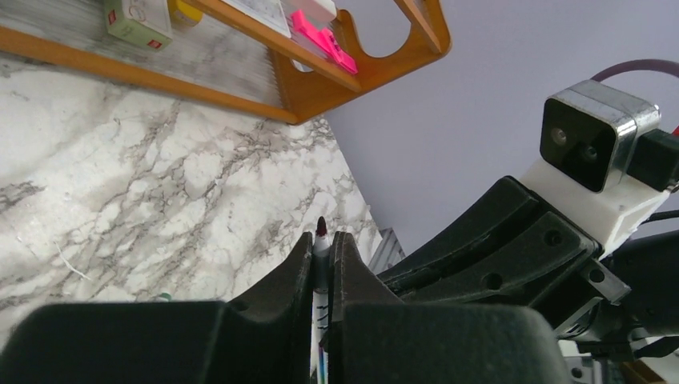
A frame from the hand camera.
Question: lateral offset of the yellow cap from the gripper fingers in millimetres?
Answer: 194 millimetres left

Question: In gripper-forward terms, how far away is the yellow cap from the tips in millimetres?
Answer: 395 millimetres

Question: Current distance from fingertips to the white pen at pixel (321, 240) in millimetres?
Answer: 21 millimetres

